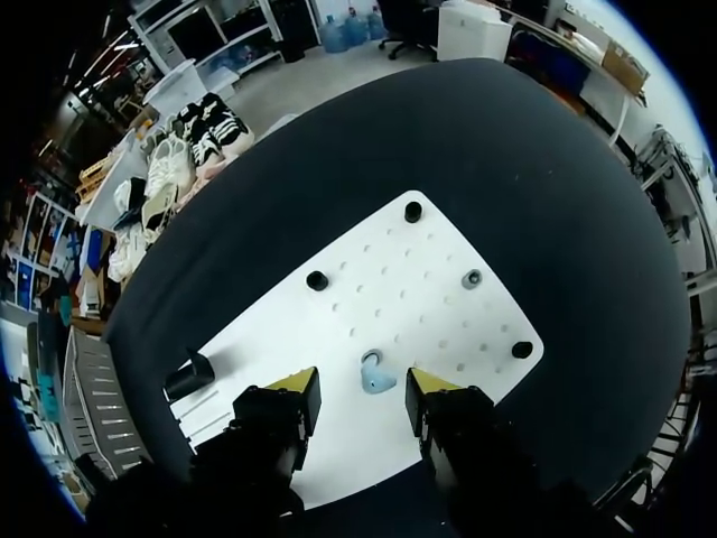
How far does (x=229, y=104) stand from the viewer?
5.104 feet

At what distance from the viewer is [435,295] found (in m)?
0.147

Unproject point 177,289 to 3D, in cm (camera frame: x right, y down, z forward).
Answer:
(-18.8, 0.8, 18.5)

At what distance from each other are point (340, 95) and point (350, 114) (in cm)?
5.3

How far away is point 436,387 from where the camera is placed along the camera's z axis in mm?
90

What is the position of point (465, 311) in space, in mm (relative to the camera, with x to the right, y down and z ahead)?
(66, 19, 143)

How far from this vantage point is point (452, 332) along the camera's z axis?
141 mm

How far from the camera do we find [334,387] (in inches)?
5.56

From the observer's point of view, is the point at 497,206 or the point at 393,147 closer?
the point at 497,206

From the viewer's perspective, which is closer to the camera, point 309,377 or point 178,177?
point 309,377

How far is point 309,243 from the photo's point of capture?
0.176 metres

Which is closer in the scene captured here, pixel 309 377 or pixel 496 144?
pixel 309 377

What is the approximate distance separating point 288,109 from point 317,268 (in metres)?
1.815

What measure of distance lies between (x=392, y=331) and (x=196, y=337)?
17.1cm

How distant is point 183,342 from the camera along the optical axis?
0.560 ft

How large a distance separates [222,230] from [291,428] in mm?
195

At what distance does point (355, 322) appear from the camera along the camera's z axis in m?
0.150

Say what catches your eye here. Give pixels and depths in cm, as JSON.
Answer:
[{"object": "board", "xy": [381, 279], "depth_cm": 15.4}, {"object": "small blue earbud", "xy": [376, 374], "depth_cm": 11.0}]
